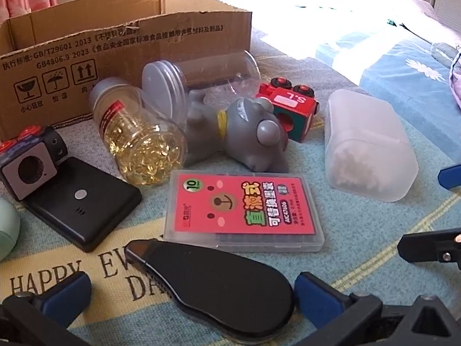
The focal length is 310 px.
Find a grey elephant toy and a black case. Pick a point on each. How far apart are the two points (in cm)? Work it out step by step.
Grey elephant toy: at (246, 130), depth ≈ 18.8 cm
Black case: at (84, 220), depth ≈ 17.0 cm
Gap across the image ≈ 11.0 cm
Depth gap = 18.8 - 17.0 = 1.8 cm
Total distance = √(gap across the image² + depth gap²) = √(11.0² + 1.8²) = 11.1 cm
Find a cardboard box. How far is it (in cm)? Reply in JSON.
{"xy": [44, 59], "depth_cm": 20.1}
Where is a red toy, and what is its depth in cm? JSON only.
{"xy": [295, 106], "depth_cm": 22.4}
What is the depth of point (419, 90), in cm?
59.0
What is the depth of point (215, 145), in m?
0.20
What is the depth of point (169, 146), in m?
0.19
